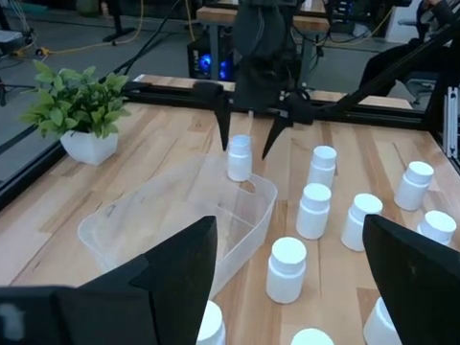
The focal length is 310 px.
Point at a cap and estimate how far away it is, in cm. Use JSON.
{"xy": [420, 172], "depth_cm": 45.6}
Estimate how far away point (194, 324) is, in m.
0.082
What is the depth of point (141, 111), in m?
0.715
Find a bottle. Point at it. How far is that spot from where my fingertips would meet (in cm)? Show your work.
Where the fingertips would meet: pixel (294, 229), depth ≈ 11.0 cm
Bottle: pixel (287, 257), depth ≈ 31.2 cm
Forward = object depth − fingertip depth = 31.2 − 11.0 = 20.2 cm
Right of the fingertips ≈ 1.2 cm
Down from the fingertips ≈ 6.3 cm
Straight-line distance = √(forward² + right² + down²) = √(20.2² + 1.2² + 6.3²) = 21.2 cm
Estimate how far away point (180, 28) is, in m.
4.624
